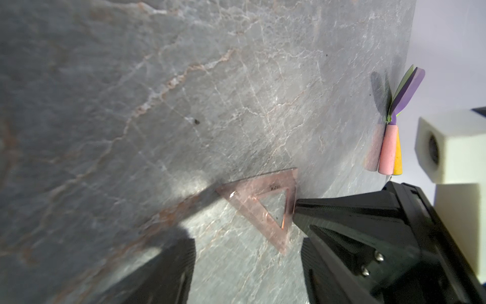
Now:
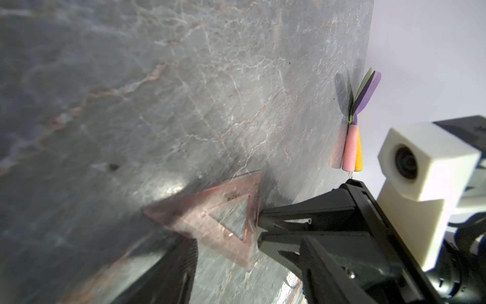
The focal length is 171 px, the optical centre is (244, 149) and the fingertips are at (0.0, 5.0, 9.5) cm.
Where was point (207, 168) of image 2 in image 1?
[255, 138]
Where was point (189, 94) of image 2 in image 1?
[247, 74]
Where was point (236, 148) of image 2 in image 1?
[277, 126]
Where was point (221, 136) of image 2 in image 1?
[267, 113]
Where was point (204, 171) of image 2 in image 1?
[252, 140]
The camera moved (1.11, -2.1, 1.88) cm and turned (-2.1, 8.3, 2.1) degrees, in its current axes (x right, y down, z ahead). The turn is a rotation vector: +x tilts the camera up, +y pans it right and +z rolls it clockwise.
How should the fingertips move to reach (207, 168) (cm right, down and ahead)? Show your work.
Same point in image 1: (255, 138)
Lens distortion: small
Without the rotation = (255, 138) rotated by (2.1, -8.3, -2.1) degrees = (230, 132)
Shift in y = 132 - 168 = -36 px
Pixels from centre = 132 - 149 = -17 px
Depth = (focal length · move down - pixels from centre · move ahead) / shift = (171 · (-2.1) - (-17) · 1.88) / (-36) = (-359.1 - (-31.96)) / (-36) = -327.14 / (-36) = 9.1 cm
Right of the camera = (x - centre x) · depth / focal length = (207 - 244) · 9.1 / 171 = -2.0 cm
Down from the camera = (y - centre y) · depth / focal length = (168 - 149) · 9.1 / 171 = 1.0 cm
From the fingertips = (right, down, depth) - fingertips = (-2.0, 1.0, 9.1) - (0.0, 5.0, 9.5) = (-2.0, -4.0, -0.4) cm
Between the fingers? no
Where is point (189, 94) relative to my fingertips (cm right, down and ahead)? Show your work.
Same point in image 1: (247, 74)
Lens distortion: small
Without the rotation = (247, 74) rotated by (2.1, -8.3, -2.1) degrees = (219, 66)
Shift in x = 219 - 189 = 30 px
Pixels from centre = 219 - 244 = -25 px
Depth = (focal length · move right - pixels from centre · move ahead) / shift = (171 · 1.11 - (-25) · 1.88) / 30 = (189.81 - (-47)) / 30 = 236.81 / 30 = 7.9 cm
Right of the camera = (x - centre x) · depth / focal length = (189 - 244) · 7.9 / 171 = -2.5 cm
Down from the camera = (y - centre y) · depth / focal length = (94 - 149) · 7.9 / 171 = -2.5 cm
From the fingertips = (right, down, depth) - fingertips = (-2.5, -2.5, 7.9) - (0.0, 5.0, 9.5) = (-2.5, -7.5, -1.6) cm
Between the fingers? no
